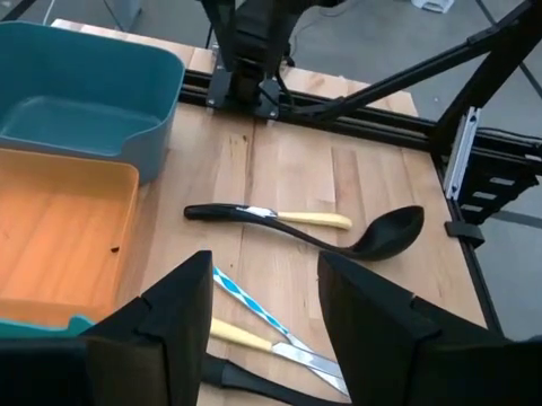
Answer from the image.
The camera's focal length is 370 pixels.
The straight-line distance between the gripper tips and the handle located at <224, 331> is three hundred nineteen millimetres.
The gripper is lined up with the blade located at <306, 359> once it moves seventy-one millimetres to the right and two hundred forty-five millimetres down.
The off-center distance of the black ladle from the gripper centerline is one hundred ninety-nine millimetres to the right.
